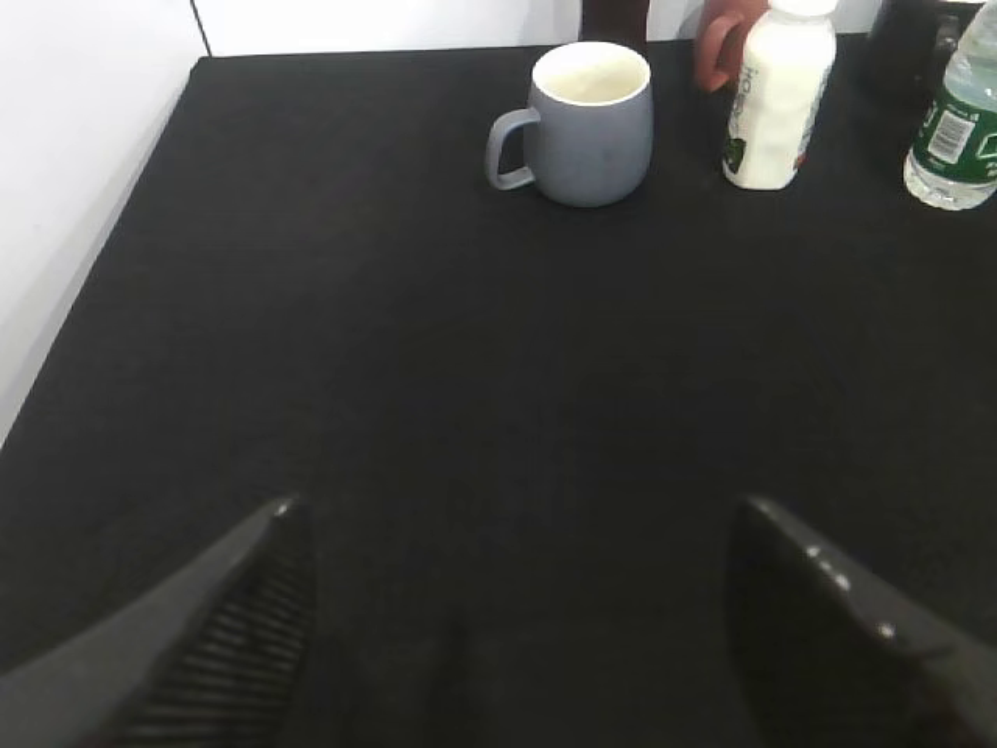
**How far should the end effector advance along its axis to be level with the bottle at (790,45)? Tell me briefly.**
Along the tool axis, the bottle at (790,45) sits beyond the tool tip by 16.0 inches.

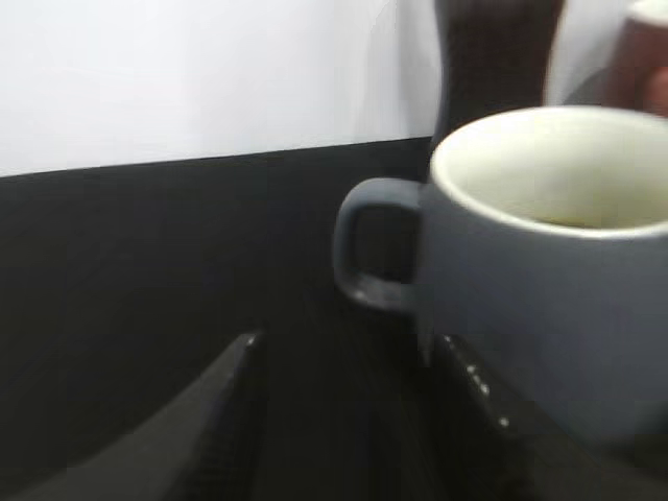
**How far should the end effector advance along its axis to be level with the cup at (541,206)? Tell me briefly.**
Along the tool axis, the cup at (541,206) sits beyond the tool tip by 3.1 inches.

